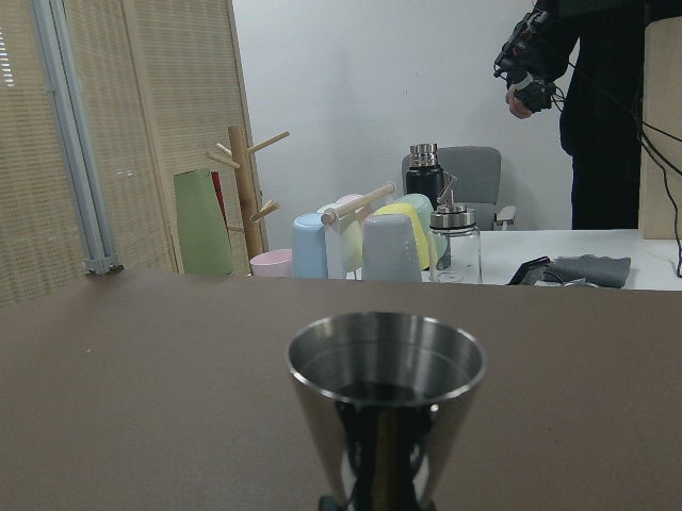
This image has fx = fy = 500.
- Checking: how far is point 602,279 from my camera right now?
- 0.742 meters
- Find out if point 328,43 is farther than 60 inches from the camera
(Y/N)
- Y
